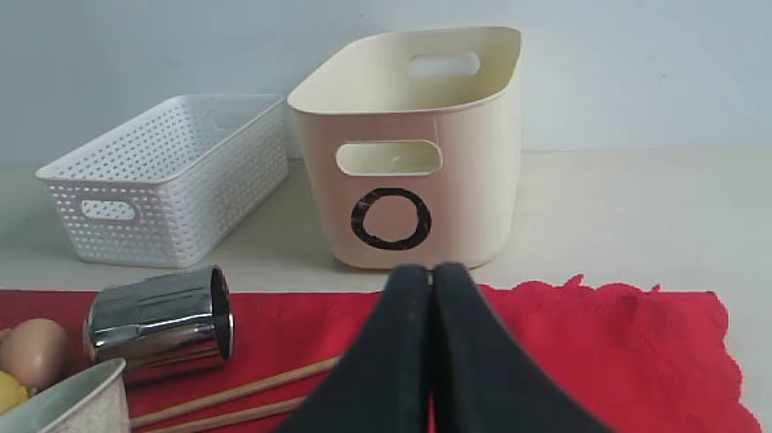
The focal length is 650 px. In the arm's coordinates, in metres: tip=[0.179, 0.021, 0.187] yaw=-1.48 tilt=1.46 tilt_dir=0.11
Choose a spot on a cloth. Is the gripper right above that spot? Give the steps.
Cloth: pixel (609, 368)
Going straight down, the gripper lands: below the picture
Gap right in the picture ≈ 0.091 m
Gap up in the picture ≈ 0.195 m
Picture right, in the arm's axes = (cos(yaw), sin(yaw)) = (cos(-1.48), sin(-1.48)) = (0.091, -0.996)
Picture up, in the arm's axes = (-sin(yaw), cos(yaw)) = (0.996, 0.091)
Move = gap right * picture right + gap up * picture up = 0.091 * (0.091, -0.996) + 0.195 * (0.996, 0.091) = (0.203, -0.073) m
Target = tip + move = (0.179, 0.021) + (0.203, -0.073) = (0.382, -0.052) m
Length of the move = sqrt(0.203^2 + (-0.073)^2) = 0.216 m
Lined up (within 0.02 m)? 0.216 >= 0.02, so no
